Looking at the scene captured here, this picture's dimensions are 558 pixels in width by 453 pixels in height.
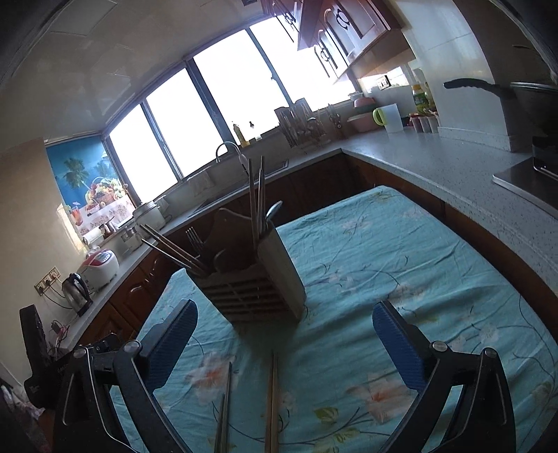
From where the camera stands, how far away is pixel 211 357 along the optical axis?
0.308m

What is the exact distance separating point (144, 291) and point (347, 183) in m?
1.448

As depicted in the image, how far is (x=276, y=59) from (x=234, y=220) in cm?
198.7

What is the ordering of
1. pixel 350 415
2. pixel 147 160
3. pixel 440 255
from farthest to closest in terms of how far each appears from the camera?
1. pixel 147 160
2. pixel 440 255
3. pixel 350 415

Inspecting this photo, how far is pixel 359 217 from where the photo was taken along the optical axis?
485 mm

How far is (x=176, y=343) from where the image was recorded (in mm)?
82

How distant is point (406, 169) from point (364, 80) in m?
1.510

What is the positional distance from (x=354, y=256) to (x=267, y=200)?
1018 millimetres

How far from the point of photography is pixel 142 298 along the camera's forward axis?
109.7 cm

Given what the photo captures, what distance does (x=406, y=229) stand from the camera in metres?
0.365

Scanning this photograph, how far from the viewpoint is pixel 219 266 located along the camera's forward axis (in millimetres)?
291

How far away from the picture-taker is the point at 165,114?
5.549 ft

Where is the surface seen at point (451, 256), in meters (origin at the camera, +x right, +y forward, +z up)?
(0.256, 0.252, -0.027)

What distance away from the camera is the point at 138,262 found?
3.866 feet

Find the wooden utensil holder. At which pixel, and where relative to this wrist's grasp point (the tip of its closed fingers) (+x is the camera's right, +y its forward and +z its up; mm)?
(251, 282), offset (-44, 156, -22)

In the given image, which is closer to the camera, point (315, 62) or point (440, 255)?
point (440, 255)

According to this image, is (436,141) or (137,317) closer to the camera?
(436,141)

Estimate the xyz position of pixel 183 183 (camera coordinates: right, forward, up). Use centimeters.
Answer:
(-94.7, 182.9, 52.4)
